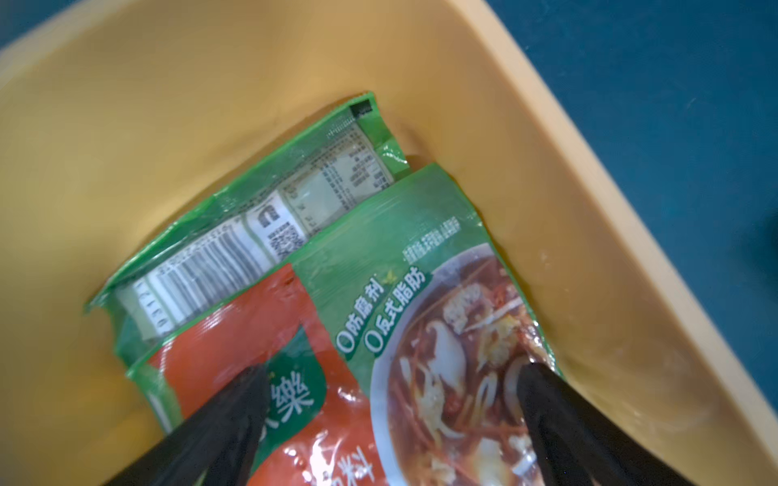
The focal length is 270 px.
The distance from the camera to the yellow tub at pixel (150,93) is 2.8 inches.
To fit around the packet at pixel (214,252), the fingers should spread 1.2 inches.
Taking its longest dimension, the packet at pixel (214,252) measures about 4.5 inches.
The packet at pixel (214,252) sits 3.6 inches from the camera.
